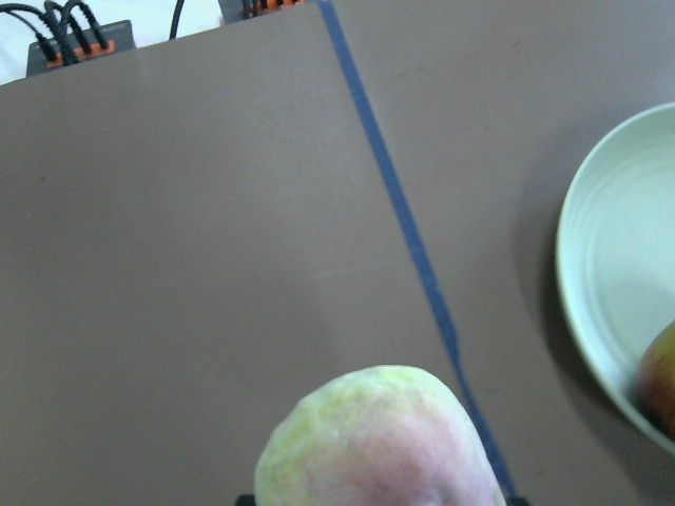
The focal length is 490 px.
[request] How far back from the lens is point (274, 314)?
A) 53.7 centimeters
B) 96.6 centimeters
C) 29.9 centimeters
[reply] C
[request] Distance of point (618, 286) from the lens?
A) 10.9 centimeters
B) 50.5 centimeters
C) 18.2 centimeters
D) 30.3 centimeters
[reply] D
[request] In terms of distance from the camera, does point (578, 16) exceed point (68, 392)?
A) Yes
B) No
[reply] A
